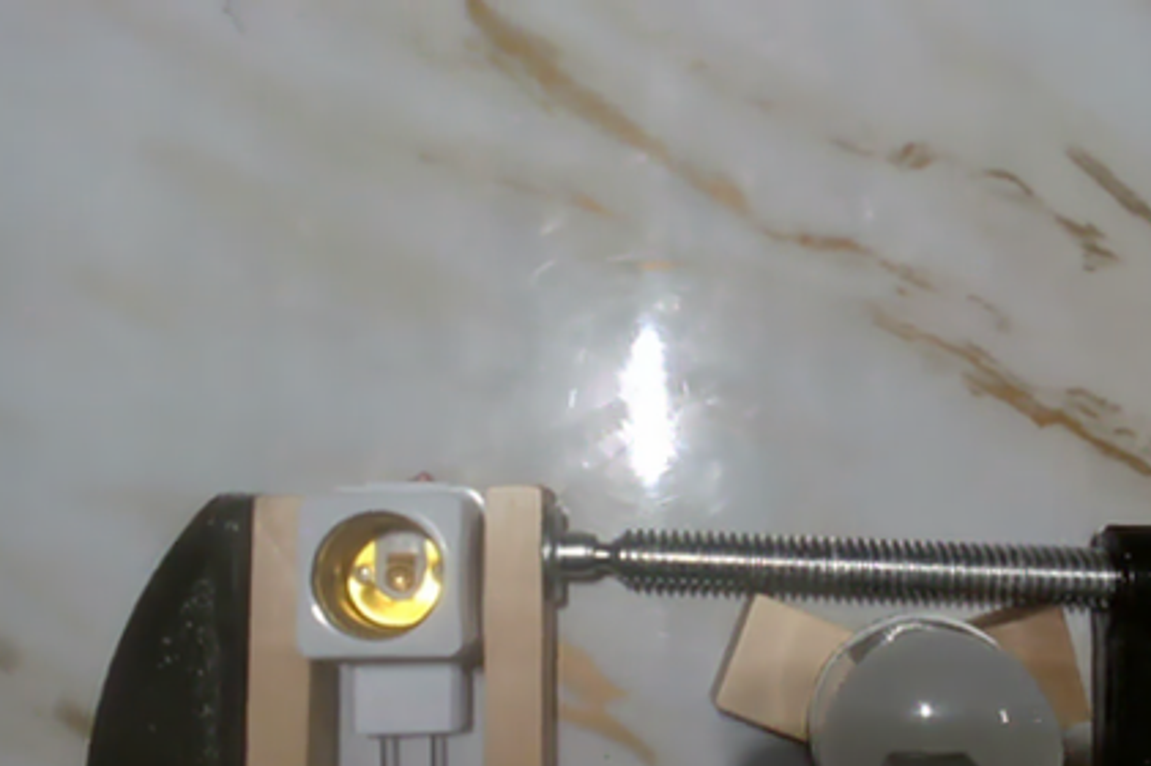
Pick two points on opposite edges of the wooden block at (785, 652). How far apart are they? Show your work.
Actual span ≈ 3.0 cm
Edge pixels: (757, 726), (801, 611)
Apparent span = √((801 − 757)² + (726 − 611)²) = 123 px
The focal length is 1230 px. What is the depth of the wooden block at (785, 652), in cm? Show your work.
Distance from the camera = focal length × actual span / apparent span = 1230 × 3.0 / 123 = 30.0 cm
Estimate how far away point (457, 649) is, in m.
0.290
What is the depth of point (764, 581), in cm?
32.0
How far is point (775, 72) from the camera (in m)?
0.341
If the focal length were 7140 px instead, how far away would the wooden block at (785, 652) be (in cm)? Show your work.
Distance from the camera = focal length × actual span / apparent span = 7140 × 3.0 / 123 = 174.1 cm
